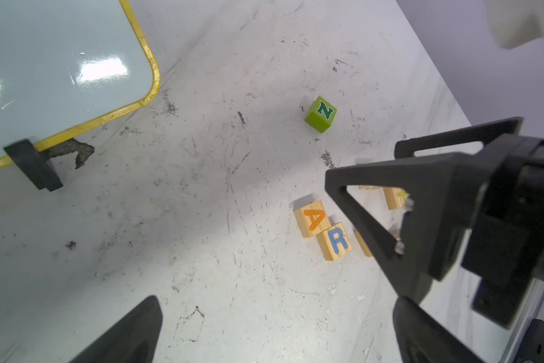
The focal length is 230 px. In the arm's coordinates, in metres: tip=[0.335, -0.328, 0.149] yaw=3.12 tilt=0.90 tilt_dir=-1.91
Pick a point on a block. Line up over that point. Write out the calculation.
Block: at (311, 218)
Spot straight below the gripper: (228, 291)
Gap right in the picture ~ 0.081 m
Gap up in the picture ~ 0.065 m
Picture right, in the arm's axes = (cos(yaw), sin(yaw)) = (cos(3.12), sin(3.12)) = (-1.000, 0.022)
Picture up, in the arm's axes = (-sin(yaw), cos(yaw)) = (-0.022, -1.000)
Move = gap right * picture right + gap up * picture up = 0.081 * (-1.000, 0.022) + 0.065 * (-0.022, -1.000) = (-0.082, -0.063) m
New position = tip + move = (0.335, -0.328) + (-0.082, -0.063) = (0.253, -0.391) m
Length of the move = sqrt((-0.082)**2 + (-0.063)**2) = 0.103 m
Lined up to begin with (within 0.02 m)? 0.103 >= 0.02, so no
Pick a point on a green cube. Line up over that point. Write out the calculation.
Green cube: at (321, 116)
Spot straight below the gripper: (228, 291)
Gap right in the picture ~ 0.095 m
Gap up in the picture ~ 0.182 m
Picture right, in the arm's axes = (cos(yaw), sin(yaw)) = (cos(3.12), sin(3.12)) = (-1.000, 0.022)
Picture up, in the arm's axes = (-sin(yaw), cos(yaw)) = (-0.022, -1.000)
Move = gap right * picture right + gap up * picture up = 0.095 * (-1.000, 0.022) + 0.182 * (-0.022, -1.000) = (-0.099, -0.180) m
New position = tip + move = (0.335, -0.328) + (-0.099, -0.180) = (0.236, -0.508) m
Length of the move = sqrt((-0.099)**2 + (-0.180)**2) = 0.205 m
Lined up to begin with (within 0.02 m)? 0.205 >= 0.02, so no
